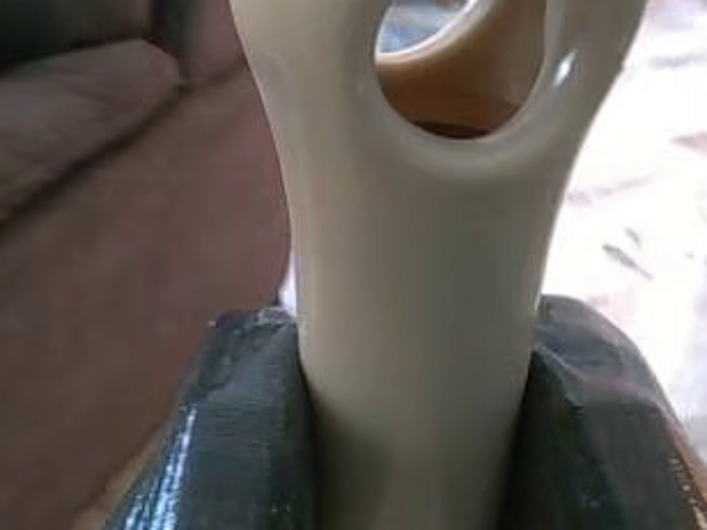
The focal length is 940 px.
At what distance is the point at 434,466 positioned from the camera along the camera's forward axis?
81mm

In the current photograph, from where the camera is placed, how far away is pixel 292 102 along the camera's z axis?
0.213 feet

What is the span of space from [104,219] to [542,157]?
0.91m

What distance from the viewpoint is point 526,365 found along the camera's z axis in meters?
0.08

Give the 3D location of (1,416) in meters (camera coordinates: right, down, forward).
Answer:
(-0.332, 0.143, 0.870)

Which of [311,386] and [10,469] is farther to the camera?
[10,469]

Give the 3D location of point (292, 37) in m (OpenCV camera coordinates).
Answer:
(-0.004, -0.015, 0.062)

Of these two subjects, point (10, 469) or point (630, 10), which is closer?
point (630, 10)

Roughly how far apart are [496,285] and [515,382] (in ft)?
0.04

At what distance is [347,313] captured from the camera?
0.241 feet

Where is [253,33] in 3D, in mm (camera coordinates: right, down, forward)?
(-7, -16, 64)

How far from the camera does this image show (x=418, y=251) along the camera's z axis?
6.9cm

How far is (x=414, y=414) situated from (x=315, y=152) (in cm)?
2.4

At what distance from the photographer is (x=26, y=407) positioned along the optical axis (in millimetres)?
894

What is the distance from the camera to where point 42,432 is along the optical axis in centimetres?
92.1

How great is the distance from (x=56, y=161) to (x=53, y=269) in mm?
102

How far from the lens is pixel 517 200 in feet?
0.23

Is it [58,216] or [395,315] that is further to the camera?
[58,216]

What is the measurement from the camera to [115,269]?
966 mm

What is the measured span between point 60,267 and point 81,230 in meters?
0.04
